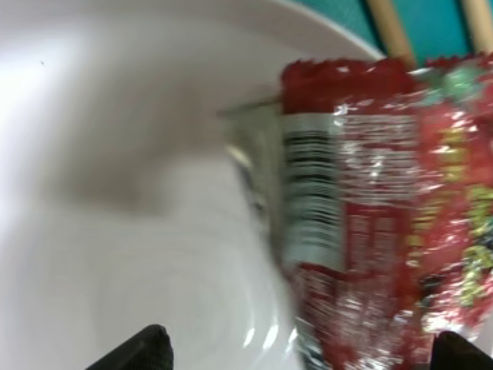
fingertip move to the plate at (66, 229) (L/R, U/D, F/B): Left by 7 centimetres; up by 1 centimetre; forward by 3 centimetres
